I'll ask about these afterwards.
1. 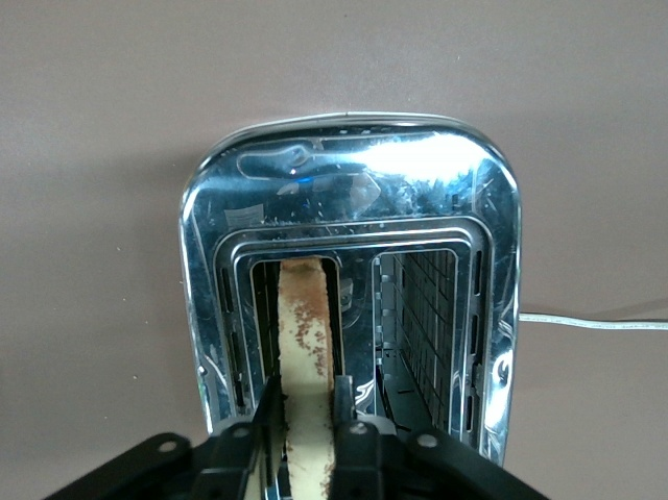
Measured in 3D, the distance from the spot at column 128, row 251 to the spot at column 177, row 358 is 111 millimeters.
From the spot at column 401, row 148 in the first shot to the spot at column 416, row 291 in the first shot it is 132 millimeters.
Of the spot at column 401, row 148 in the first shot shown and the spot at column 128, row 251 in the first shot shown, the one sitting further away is the spot at column 128, row 251 in the first shot shown.
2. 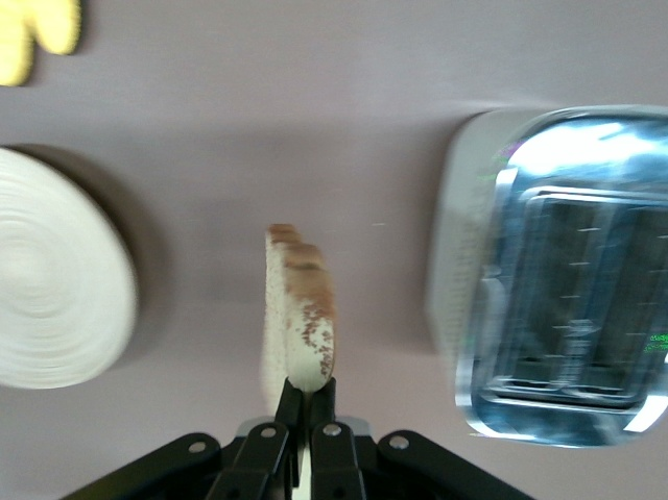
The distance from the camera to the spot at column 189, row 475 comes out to 101 millimeters.
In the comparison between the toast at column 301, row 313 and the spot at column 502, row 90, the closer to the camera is the toast at column 301, row 313.
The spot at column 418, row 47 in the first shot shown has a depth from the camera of 315 millimeters.
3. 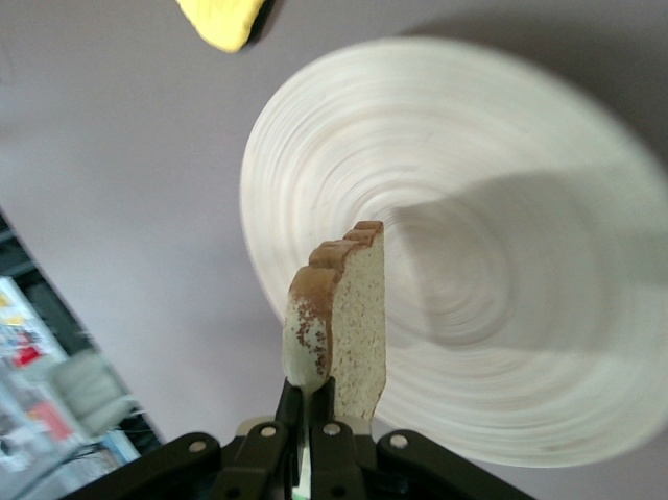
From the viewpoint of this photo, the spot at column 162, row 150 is 435 millimeters away.
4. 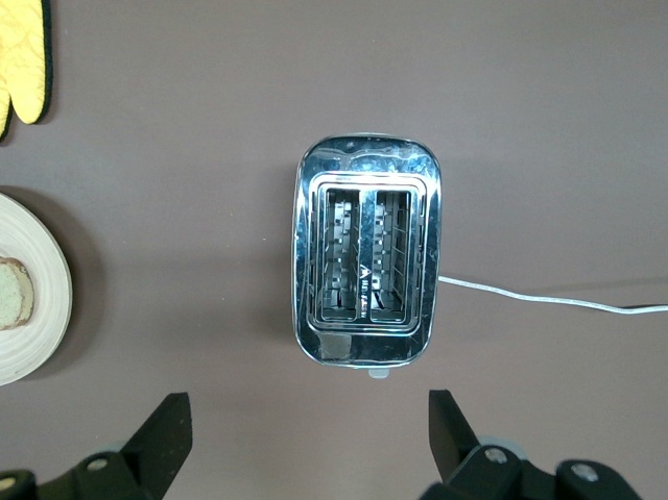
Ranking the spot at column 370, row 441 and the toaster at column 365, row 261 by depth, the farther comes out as the spot at column 370, row 441.
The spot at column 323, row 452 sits 642 millimeters from the camera.
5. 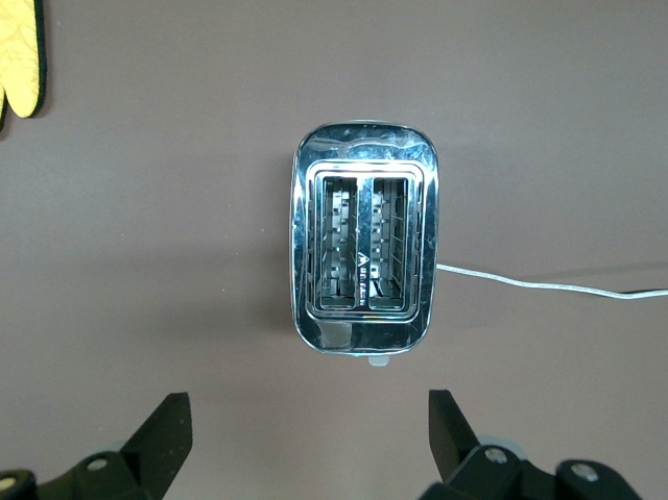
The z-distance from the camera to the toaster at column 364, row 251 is 421 millimeters.
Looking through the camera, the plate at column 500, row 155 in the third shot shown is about 202 millimeters away.
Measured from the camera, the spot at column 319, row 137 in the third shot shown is 257 millimeters away.
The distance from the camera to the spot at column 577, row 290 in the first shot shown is 384 millimeters.
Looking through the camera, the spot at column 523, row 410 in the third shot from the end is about 271 millimeters away.
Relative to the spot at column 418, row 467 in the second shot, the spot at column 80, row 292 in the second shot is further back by 380 millimeters.
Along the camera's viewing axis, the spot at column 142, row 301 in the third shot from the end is 638 millimeters out.
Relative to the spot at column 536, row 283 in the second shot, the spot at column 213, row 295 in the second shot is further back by 222 millimeters.
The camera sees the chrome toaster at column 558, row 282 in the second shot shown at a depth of 273 millimeters.
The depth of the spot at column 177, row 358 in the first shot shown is 381 millimeters.
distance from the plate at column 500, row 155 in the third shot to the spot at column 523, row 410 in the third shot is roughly 177 millimeters
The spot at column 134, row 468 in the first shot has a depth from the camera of 100 millimeters.
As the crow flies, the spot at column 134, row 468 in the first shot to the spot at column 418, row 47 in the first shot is 325 millimeters.
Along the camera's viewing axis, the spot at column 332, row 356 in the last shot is 628 millimeters out.
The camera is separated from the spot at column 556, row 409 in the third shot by 253 millimeters.
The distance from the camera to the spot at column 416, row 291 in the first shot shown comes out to 269 millimeters.
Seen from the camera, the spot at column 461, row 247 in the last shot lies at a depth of 603 millimeters.
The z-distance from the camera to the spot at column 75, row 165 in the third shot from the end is 563 millimeters.
